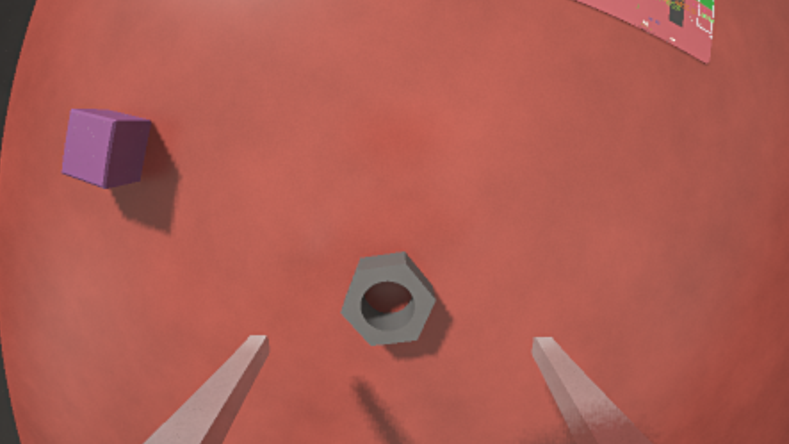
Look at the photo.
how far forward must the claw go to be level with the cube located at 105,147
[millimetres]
About 19 mm, forward only.
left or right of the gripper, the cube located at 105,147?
Left, no doubt.
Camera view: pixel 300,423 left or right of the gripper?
Easy: left.
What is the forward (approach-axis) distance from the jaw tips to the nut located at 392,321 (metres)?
Around 0.037 m forward.
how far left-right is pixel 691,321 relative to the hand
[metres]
0.157 m right, more or less.
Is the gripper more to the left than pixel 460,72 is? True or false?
true
